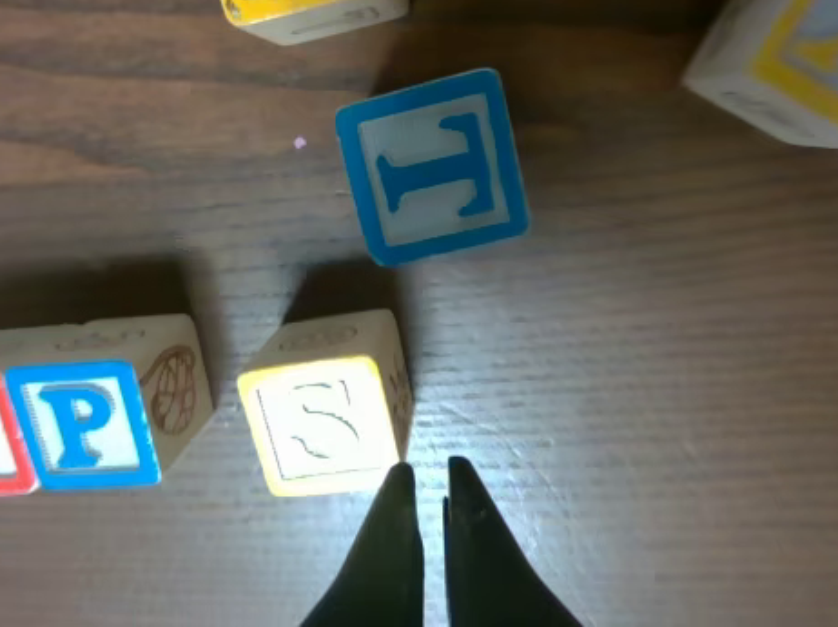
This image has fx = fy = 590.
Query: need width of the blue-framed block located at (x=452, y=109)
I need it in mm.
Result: about 30 millimetres
